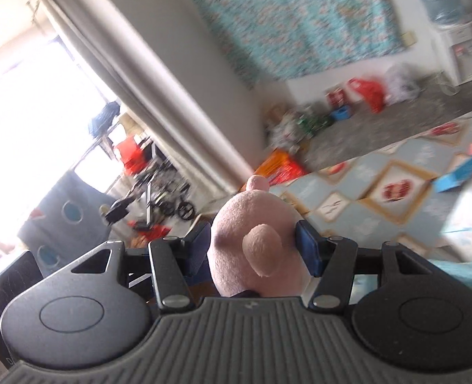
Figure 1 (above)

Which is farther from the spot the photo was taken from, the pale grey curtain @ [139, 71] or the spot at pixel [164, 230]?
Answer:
The spot at pixel [164, 230]
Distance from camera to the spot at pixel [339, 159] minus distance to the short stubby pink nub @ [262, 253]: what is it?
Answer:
Around 4.3 feet
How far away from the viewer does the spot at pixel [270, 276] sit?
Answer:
Around 0.4 feet
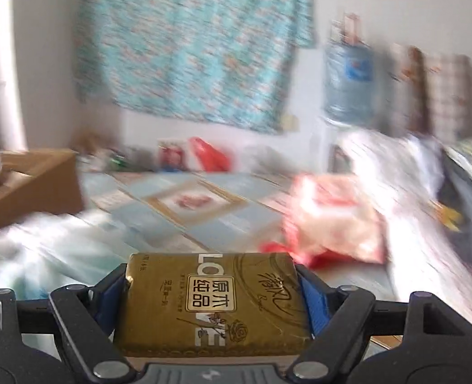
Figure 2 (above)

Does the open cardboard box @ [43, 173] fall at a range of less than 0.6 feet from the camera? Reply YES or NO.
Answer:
NO
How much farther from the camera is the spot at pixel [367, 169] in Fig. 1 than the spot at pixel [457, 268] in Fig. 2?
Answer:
0.7 feet
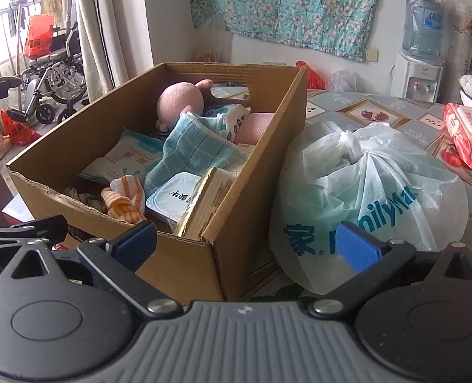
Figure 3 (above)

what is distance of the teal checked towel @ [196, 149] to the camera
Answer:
Around 1.3 feet
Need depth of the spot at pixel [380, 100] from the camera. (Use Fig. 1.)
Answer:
Around 4.7 feet
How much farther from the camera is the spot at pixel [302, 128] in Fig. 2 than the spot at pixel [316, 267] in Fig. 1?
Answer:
6.2 feet
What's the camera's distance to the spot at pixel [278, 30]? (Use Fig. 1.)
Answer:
Around 5.1 feet
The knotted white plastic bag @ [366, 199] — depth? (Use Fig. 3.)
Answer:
Around 0.7 feet
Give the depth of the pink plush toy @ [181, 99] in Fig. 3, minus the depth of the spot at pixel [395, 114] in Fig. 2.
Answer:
-4.3 feet
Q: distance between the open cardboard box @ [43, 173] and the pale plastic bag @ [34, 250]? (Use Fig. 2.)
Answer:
Around 0.6 feet
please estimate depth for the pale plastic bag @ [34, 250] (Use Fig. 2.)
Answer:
Around 0.8 feet
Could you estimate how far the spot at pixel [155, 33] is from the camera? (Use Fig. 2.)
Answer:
Around 6.0 feet
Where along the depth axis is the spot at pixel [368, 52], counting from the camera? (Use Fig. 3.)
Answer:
Around 5.4 feet
